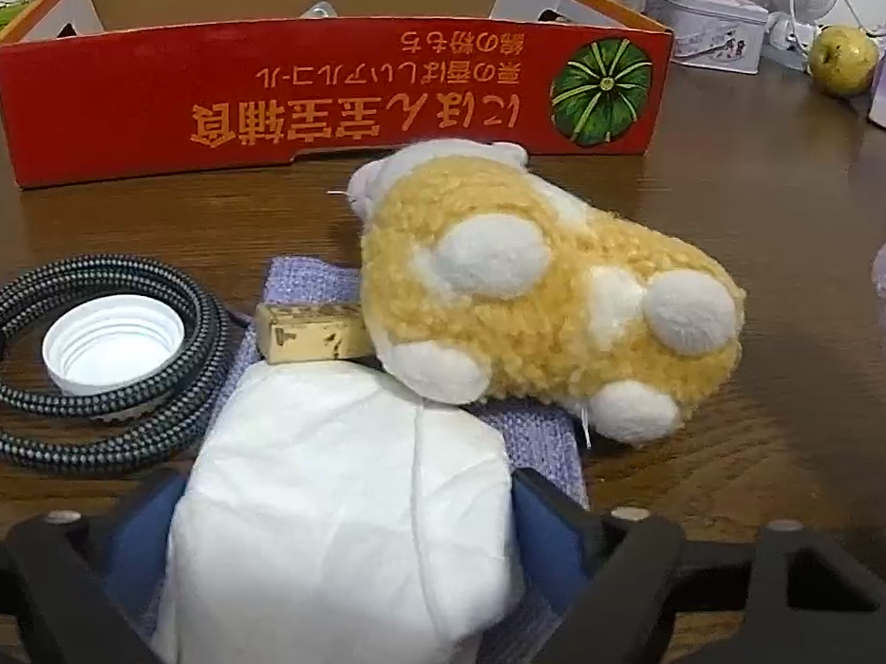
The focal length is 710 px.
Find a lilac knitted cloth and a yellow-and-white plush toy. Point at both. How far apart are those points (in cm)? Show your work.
Lilac knitted cloth: at (534, 446), depth ≈ 17.0 cm
Yellow-and-white plush toy: at (543, 294), depth ≈ 15.4 cm
Offset across the image ≈ 3.7 cm
Depth offset = 17.0 - 15.4 = 1.6 cm
Total distance = √(offset across the image² + depth offset²) = √(3.7² + 1.6²) = 4.0 cm
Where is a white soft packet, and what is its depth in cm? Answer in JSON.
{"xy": [344, 484], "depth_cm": 14.0}
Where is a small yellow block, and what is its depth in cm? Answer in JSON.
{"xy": [311, 332], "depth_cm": 18.5}
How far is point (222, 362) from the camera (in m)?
0.19
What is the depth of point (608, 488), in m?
0.17
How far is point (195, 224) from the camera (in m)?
0.28
